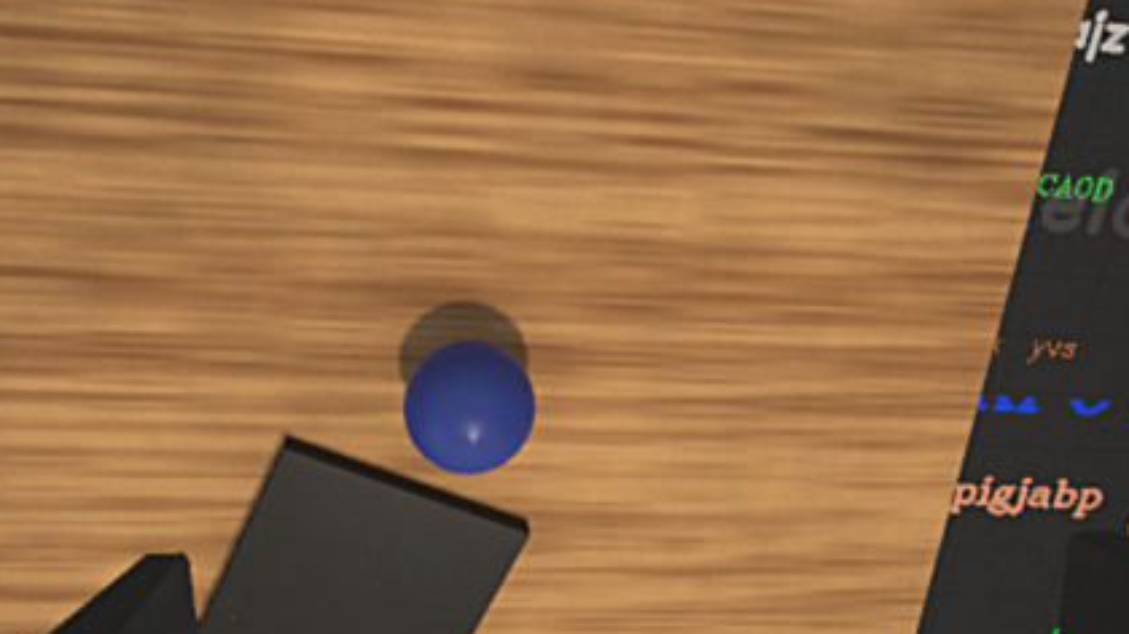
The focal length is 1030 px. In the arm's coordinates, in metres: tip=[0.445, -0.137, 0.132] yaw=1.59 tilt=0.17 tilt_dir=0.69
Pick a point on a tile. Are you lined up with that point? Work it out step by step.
Tile: pixel (358, 581)
Spot straight below the gripper: (502, 172)
Gap right in the image ≈ -0.051 m
Gap up in the image ≈ -0.130 m
Image right, in the arm's axes = (cos(yaw), sin(yaw)) = (cos(1.59), sin(1.59)) = (-0.019, 1.000)
Image up, in the arm's axes = (-sin(yaw), cos(yaw)) = (-1.000, -0.019)
Move = gap right * image right + gap up * image up = -0.051 * (-0.019, 1.000) + (-0.130) * (-1.000, -0.019) = (0.131, -0.049) m
New position = tip + move = (0.445, -0.137) + (0.131, -0.049) = (0.576, -0.186) m
Distance to move = sqrt(0.131^2 + (-0.049)^2) = 0.140 m
Lined up (within 0.02 m)? 0.140 >= 0.02, so no
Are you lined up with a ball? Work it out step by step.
Ball: pixel (469, 406)
Spot straight below the gripper: (502, 172)
Gap right in the image ≈ -0.014 m
Gap up in the image ≈ -0.055 m
Image right, in the arm's axes = (cos(yaw), sin(yaw)) = (cos(1.59), sin(1.59)) = (-0.019, 1.000)
Image up, in the arm's axes = (-sin(yaw), cos(yaw)) = (-1.000, -0.019)
Move = gap right * image right + gap up * image up = -0.014 * (-0.019, 1.000) + (-0.055) * (-1.000, -0.019) = (0.055, -0.013) m
New position = tip + move = (0.445, -0.137) + (0.055, -0.013) = (0.500, -0.150) m
Distance to move = sqrt(0.055^2 + (-0.013)^2) = 0.057 m
Lined up (within 0.02 m)? 0.057 >= 0.02, so no
